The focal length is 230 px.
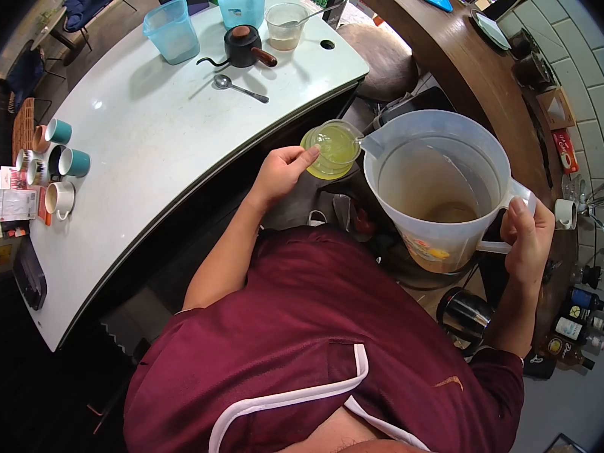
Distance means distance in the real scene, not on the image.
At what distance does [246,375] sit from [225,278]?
0.650ft

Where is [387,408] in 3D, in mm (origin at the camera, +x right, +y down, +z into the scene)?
(62, 132, 121)

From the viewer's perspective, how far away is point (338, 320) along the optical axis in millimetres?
215

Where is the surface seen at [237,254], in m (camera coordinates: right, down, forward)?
(-0.098, 0.042, 0.340)

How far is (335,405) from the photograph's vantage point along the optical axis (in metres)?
0.12

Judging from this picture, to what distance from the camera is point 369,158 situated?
26.6 cm

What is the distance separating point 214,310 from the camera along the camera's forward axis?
235 mm

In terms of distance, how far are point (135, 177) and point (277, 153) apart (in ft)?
1.09

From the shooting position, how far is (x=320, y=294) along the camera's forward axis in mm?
258

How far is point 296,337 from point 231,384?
6.9 cm

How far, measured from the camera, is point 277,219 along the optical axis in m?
1.43

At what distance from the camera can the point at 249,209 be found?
34.0 cm

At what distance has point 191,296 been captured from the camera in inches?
13.36

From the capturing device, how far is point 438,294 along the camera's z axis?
71.7cm

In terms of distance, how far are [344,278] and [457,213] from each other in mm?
240

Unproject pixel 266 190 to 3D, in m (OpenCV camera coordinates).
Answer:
(-0.052, -0.054, 0.340)
